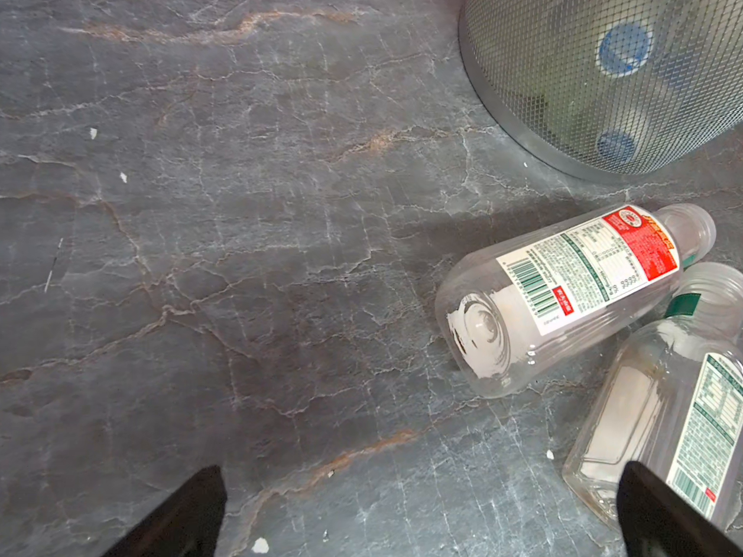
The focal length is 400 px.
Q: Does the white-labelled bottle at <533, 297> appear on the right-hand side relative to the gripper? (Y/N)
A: Y
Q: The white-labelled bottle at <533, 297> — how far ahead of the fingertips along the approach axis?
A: 8.5 centimetres
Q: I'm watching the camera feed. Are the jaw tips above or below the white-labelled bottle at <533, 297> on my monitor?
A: below
